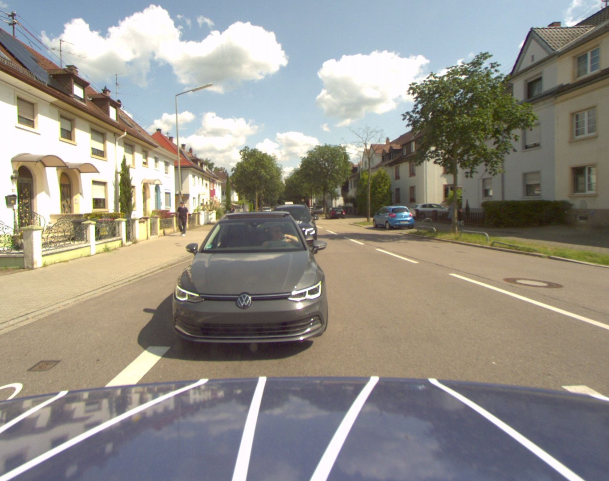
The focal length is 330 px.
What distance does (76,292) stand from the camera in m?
6.18

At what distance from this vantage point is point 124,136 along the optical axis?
18.6 m

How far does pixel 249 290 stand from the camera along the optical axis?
343 centimetres

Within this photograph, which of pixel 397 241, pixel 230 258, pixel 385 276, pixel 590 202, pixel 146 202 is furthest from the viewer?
pixel 146 202

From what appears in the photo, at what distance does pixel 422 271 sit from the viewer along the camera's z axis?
852cm

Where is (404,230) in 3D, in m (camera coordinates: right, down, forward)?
(6.04, -0.70, 21.72)

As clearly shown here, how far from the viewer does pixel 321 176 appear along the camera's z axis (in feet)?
155

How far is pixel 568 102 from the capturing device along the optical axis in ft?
64.7

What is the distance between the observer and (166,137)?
1625 inches

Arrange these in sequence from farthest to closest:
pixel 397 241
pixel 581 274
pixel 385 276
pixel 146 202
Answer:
pixel 146 202 > pixel 397 241 > pixel 581 274 > pixel 385 276

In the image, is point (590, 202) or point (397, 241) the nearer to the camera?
point (397, 241)

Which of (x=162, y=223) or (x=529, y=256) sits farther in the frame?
(x=162, y=223)

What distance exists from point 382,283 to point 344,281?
773 millimetres

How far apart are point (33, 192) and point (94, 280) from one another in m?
8.51

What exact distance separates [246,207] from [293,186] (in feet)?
39.6

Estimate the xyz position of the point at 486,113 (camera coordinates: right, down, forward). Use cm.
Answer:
(677, -489, 1326)

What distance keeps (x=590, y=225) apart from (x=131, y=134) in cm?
2615

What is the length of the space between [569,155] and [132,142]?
2623 centimetres

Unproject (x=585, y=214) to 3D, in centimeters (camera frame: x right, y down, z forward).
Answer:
(1444, -146, 1938)

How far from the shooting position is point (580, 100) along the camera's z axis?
19033 mm

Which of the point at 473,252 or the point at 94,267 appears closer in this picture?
the point at 94,267

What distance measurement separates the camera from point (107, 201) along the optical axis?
1785 cm

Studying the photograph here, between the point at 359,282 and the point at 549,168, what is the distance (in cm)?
1982
